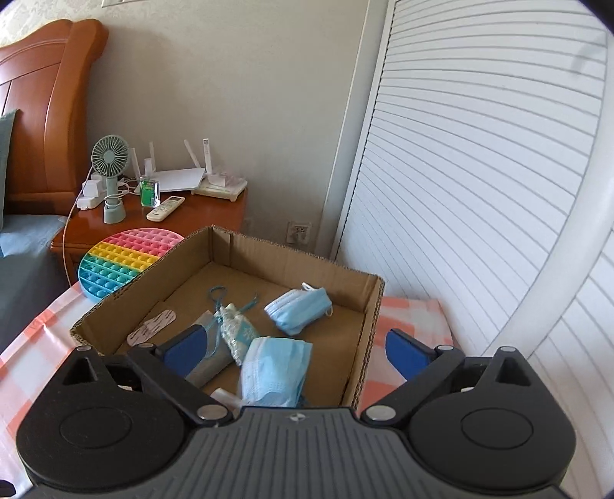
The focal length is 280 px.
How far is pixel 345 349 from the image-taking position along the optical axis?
0.323 metres

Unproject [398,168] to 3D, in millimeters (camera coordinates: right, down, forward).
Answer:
(233, -221, 612)

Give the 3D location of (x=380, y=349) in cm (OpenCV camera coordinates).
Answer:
(10.6, 11.0, 34.3)

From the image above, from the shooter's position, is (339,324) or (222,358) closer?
(222,358)

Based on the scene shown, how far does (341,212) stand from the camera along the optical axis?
0.985 meters

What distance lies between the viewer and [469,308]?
0.368m

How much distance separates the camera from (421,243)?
1.690ft

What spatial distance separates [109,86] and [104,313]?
2.734 ft

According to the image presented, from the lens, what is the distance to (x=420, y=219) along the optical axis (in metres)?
0.524

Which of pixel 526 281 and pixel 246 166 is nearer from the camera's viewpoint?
pixel 526 281

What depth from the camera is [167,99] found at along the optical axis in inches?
27.89

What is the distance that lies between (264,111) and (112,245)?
607 millimetres

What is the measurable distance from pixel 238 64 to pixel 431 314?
2.697 feet

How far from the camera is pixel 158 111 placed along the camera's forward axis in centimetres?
72.5

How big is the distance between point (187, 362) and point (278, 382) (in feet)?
0.381

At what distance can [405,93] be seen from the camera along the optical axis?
55.5 cm

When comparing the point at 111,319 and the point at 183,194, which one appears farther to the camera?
the point at 183,194

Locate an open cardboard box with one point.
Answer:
[368,295]
